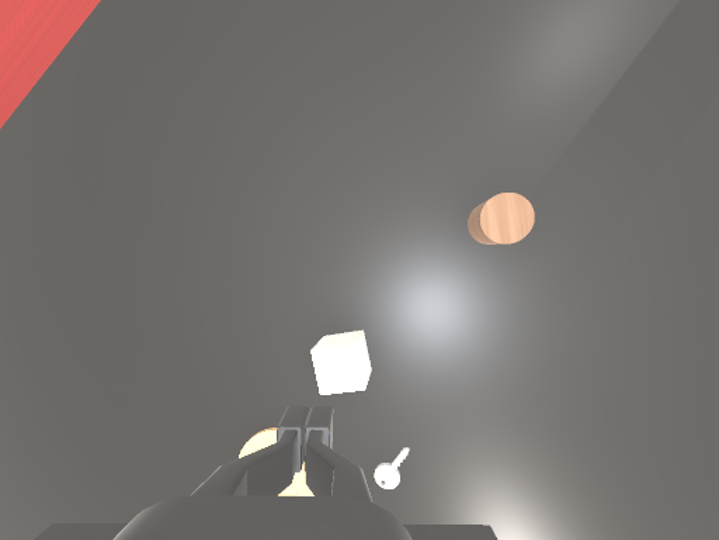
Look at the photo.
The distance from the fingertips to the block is 0.089 m.
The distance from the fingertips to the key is 0.173 m.
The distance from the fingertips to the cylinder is 0.168 m.
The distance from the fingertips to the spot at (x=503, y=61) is 0.282 m.
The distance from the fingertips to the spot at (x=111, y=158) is 0.327 m.
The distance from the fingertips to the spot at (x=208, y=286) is 0.199 m.
